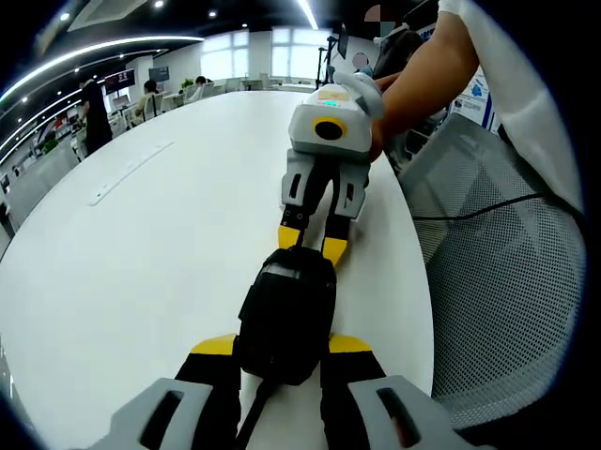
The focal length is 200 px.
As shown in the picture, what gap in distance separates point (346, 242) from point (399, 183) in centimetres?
28.0

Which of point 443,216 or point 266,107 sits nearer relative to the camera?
point 443,216

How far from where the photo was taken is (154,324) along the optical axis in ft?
0.467

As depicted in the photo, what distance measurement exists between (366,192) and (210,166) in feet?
0.940

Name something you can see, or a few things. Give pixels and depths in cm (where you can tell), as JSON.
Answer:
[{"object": "case", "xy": [285, 309], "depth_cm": 8.6}, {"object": "grey mesh chair", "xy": [489, 282]}]

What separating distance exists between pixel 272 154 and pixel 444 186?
1.087 feet

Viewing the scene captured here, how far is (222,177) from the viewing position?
313mm

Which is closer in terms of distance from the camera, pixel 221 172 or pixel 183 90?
pixel 221 172

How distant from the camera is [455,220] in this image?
0.208 meters

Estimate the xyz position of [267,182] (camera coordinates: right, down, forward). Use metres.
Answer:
(-0.038, -0.088, 0.307)

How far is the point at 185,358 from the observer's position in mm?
128

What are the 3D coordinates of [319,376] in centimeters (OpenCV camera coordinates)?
(2.3, 11.1, 12.9)

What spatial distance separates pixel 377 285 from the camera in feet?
0.625

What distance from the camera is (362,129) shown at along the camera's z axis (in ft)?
0.443

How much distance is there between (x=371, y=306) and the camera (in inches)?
6.87

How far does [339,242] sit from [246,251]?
98mm

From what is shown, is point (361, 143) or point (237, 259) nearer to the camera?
point (361, 143)

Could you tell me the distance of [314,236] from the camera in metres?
0.232
